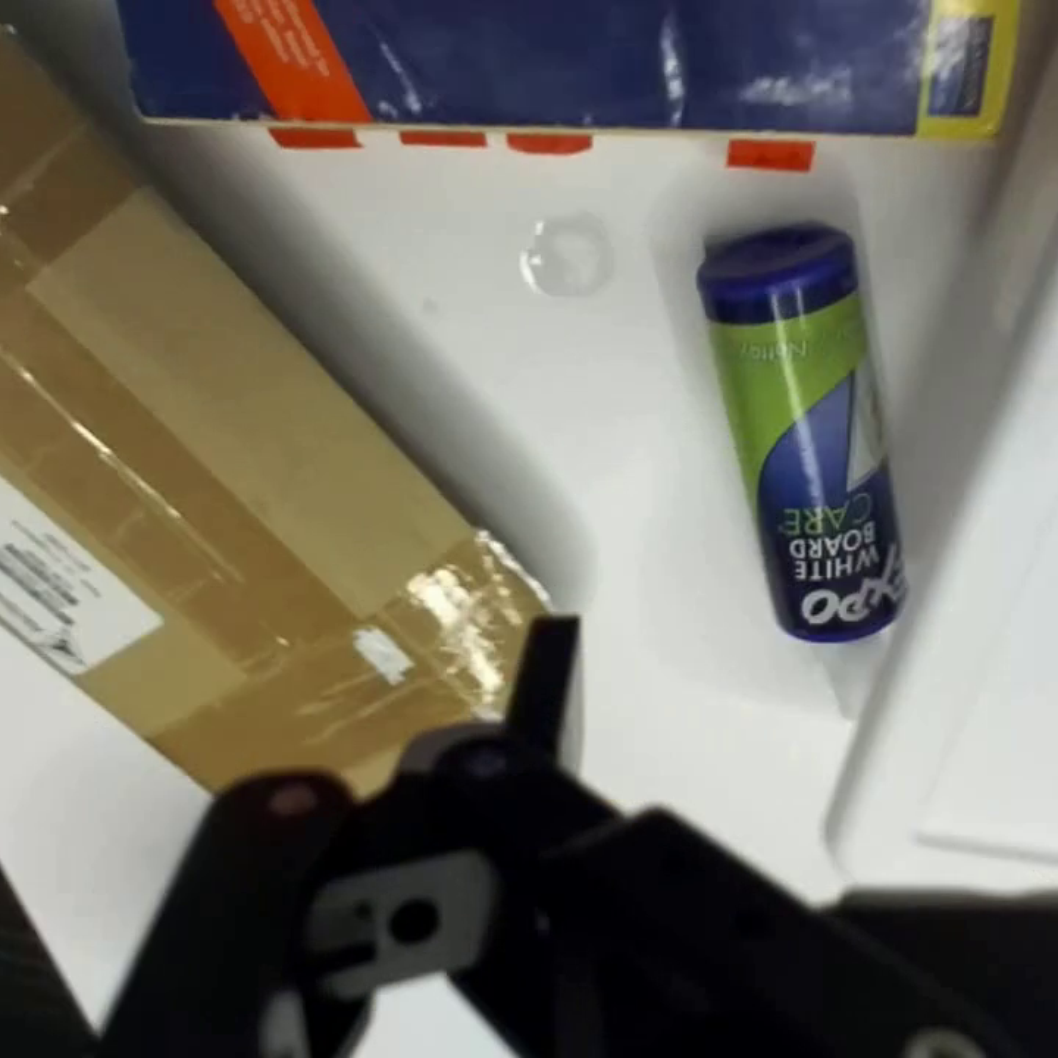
Q: To reach the book, which way would the blue bottle need to slide across the image, right or left?
A: left
Q: I'm curious, is the blue bottle wider than 1.3 in?
A: Yes
Q: Ignoring horizontal offset, is the blue bottle down or up from the book in the frame?
A: down
